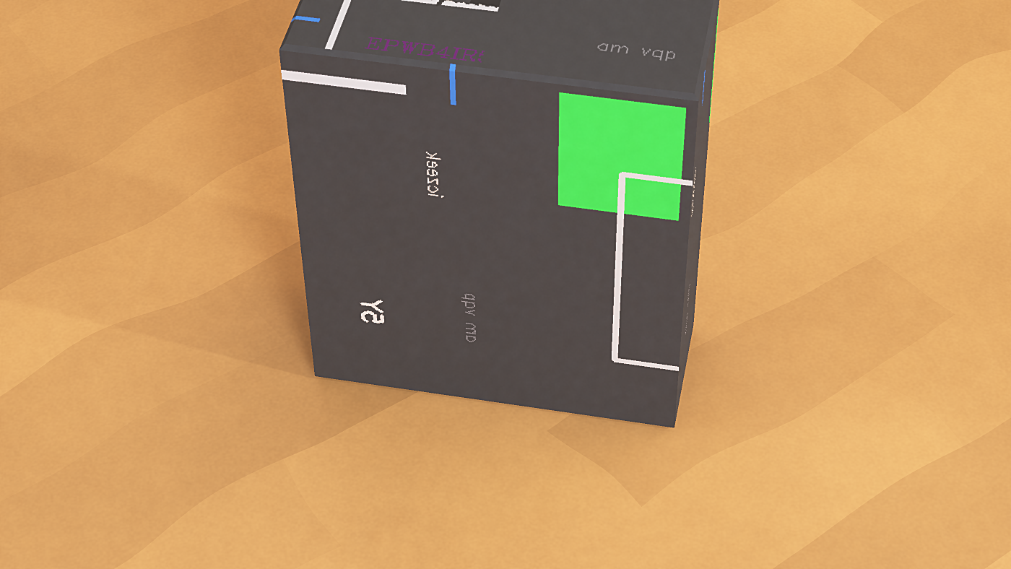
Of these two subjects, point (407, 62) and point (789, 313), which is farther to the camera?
point (789, 313)

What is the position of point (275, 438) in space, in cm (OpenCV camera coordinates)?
(-4.2, 2.8, 39.1)

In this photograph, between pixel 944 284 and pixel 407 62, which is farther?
pixel 944 284

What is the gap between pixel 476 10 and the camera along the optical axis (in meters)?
0.35

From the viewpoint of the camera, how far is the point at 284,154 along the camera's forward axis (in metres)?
0.44

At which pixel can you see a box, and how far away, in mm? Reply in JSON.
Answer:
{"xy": [503, 195], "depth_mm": 357}

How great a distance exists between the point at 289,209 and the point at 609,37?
110 millimetres

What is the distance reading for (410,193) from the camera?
1.183 ft

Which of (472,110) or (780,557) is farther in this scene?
(780,557)

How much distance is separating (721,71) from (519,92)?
13.0 centimetres

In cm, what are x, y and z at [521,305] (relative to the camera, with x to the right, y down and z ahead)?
(0.3, 0.4, 37.5)

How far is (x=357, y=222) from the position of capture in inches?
14.50

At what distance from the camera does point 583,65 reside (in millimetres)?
339

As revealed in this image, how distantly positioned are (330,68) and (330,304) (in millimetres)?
56

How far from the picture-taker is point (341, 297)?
15.07 inches

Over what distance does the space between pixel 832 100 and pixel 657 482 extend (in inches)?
4.42

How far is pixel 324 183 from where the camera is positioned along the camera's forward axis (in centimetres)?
36.3

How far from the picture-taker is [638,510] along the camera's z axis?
378 mm
